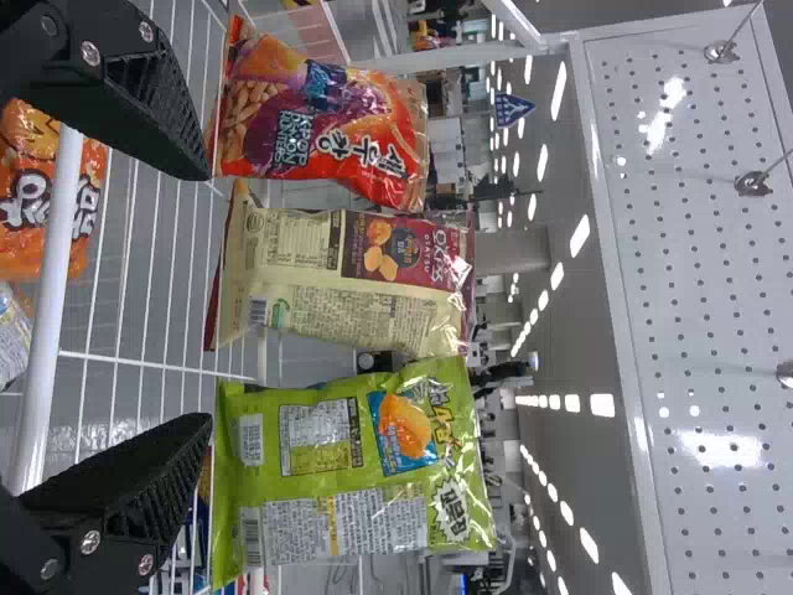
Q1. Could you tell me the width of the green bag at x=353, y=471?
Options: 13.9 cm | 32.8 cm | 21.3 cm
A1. 13.9 cm

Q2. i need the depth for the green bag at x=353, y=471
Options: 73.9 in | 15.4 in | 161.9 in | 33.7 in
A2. 15.4 in

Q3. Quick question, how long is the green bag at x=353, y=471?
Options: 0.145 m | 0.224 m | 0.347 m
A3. 0.224 m

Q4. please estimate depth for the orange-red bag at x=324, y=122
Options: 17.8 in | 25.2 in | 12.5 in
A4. 17.8 in

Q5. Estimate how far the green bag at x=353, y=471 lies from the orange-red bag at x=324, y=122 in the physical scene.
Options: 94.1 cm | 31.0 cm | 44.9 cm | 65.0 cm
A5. 31.0 cm

